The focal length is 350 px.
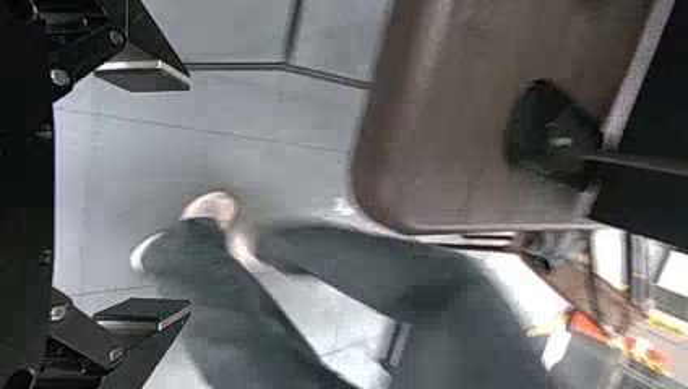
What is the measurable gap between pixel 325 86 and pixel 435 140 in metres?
0.844

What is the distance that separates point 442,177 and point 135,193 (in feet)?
2.512

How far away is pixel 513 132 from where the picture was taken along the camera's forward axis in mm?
279

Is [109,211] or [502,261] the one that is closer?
[109,211]

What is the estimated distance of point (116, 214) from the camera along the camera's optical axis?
77.2 cm

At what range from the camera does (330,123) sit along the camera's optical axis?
1.064 meters

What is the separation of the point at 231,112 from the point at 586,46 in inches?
29.52

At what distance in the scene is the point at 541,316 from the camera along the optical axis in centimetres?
309.2

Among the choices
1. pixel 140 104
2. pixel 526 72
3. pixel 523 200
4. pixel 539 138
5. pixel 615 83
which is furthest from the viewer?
pixel 140 104

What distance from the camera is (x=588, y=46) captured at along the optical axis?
0.326m

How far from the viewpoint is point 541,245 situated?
45.65 inches

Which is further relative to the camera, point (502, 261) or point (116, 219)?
point (502, 261)

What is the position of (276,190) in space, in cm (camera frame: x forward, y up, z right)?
(101.5, 0.7, -21.0)

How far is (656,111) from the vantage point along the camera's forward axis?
40.7 cm

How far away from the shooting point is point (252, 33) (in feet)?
2.765

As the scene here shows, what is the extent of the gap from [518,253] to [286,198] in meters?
0.811

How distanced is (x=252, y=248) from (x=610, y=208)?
2.755 feet

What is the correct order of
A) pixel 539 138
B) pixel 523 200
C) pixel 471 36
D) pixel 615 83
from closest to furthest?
pixel 471 36 < pixel 539 138 < pixel 523 200 < pixel 615 83

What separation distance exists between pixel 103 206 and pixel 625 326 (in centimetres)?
151.9

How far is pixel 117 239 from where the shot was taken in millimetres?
788

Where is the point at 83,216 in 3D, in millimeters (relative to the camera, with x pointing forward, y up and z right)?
(734, -50, -559)

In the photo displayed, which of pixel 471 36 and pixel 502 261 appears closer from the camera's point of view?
pixel 471 36

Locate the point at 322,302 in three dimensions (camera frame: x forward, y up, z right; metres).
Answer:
(1.281, -0.399, -0.100)
